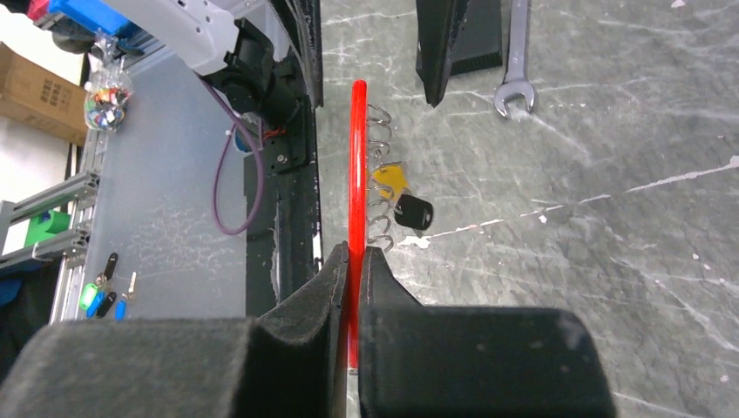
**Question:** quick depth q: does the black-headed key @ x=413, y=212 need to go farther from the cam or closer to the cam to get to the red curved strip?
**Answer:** closer

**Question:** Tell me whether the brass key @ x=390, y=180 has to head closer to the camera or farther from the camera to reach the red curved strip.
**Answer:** closer

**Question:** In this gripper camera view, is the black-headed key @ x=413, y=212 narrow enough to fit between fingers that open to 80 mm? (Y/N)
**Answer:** Y

